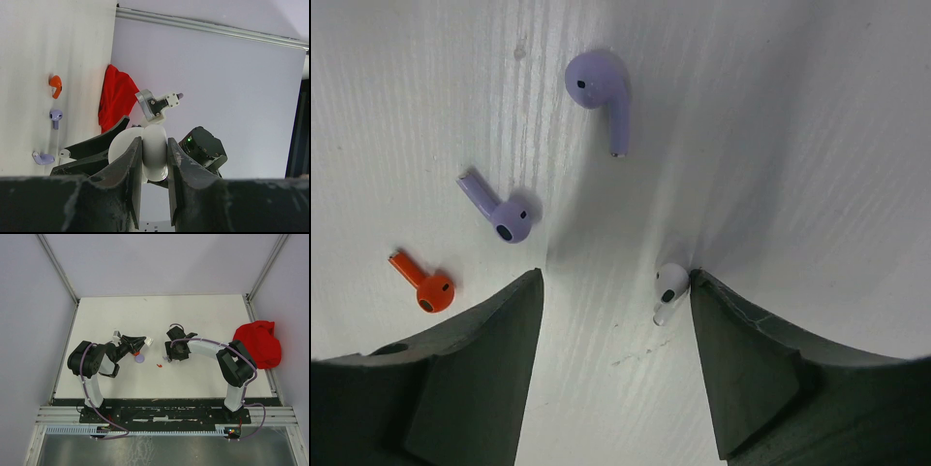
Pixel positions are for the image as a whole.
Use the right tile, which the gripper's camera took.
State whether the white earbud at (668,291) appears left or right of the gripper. right
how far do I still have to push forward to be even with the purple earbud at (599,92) 1.8 centimetres
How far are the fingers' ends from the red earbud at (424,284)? 8.3 centimetres
